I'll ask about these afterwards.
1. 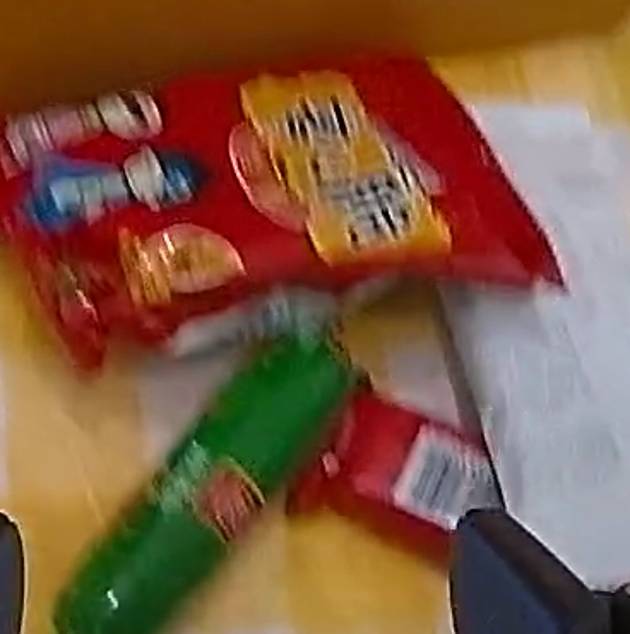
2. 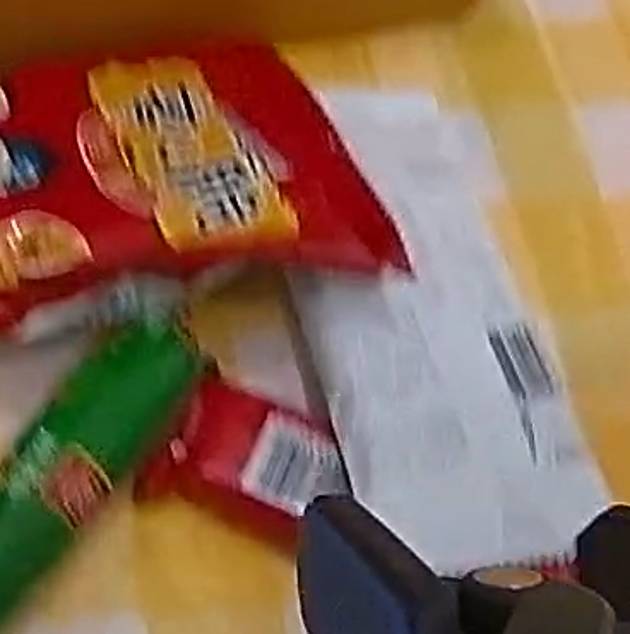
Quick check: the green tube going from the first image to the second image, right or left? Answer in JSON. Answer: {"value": "left"}
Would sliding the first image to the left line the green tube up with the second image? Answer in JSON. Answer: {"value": "yes"}
